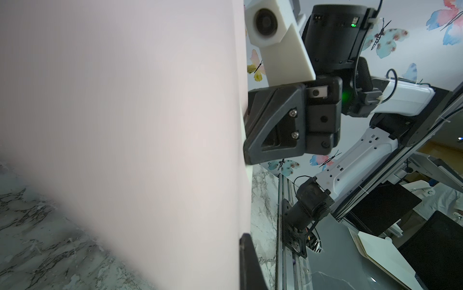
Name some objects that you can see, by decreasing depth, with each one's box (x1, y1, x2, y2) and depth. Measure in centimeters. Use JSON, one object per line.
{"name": "black monitor", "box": [346, 181, 421, 236], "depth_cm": 77.1}
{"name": "white board", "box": [358, 232, 422, 290], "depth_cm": 69.5}

